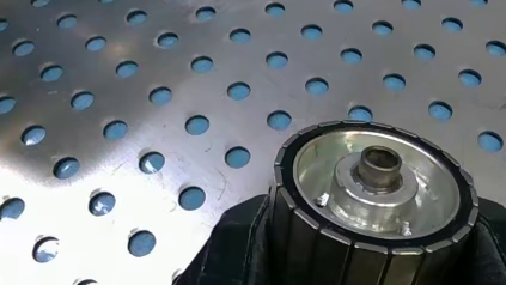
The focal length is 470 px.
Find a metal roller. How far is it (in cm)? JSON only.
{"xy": [373, 207], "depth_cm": 7.9}
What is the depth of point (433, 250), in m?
0.07
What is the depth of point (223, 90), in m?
0.13
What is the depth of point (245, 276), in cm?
7.0
